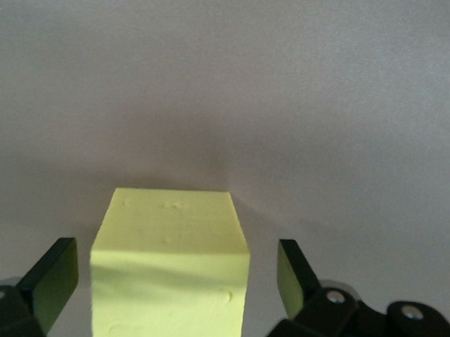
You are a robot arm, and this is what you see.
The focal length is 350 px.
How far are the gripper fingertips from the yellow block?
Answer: It's 4.1 cm.
